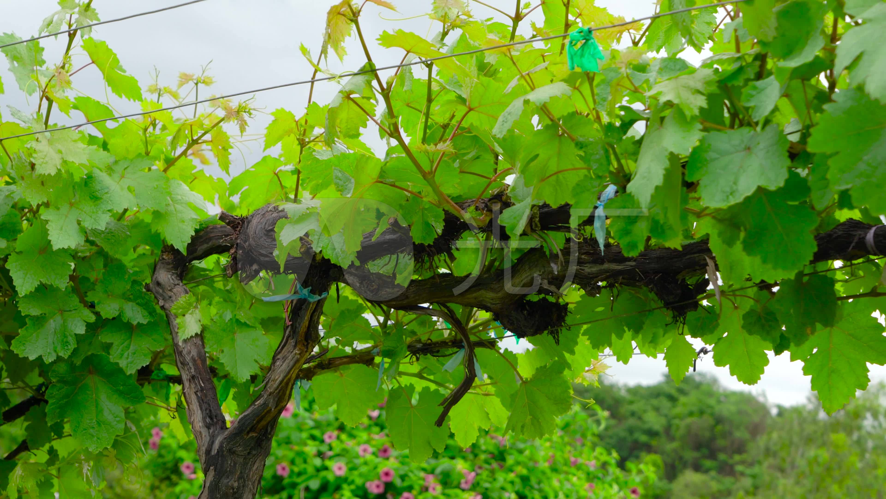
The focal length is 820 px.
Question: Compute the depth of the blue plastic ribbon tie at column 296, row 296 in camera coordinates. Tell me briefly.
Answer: Approximately 4 ft.

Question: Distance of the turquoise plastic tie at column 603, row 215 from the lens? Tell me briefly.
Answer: The turquoise plastic tie at column 603, row 215 sits about 3 ft away.

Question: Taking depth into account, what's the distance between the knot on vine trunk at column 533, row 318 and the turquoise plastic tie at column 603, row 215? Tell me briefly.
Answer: About 1 ft, straight-line.

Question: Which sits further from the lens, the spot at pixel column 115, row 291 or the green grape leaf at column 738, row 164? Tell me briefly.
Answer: The spot at pixel column 115, row 291.

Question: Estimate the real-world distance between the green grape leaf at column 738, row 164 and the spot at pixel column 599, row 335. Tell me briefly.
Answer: Best guess: 2 ft.

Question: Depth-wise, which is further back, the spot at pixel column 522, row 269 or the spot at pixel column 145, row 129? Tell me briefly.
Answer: The spot at pixel column 145, row 129 is further away.

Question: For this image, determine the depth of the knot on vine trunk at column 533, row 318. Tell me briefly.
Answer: Looks like 4 ft.

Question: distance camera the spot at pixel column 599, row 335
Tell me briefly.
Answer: Maybe 5 ft.

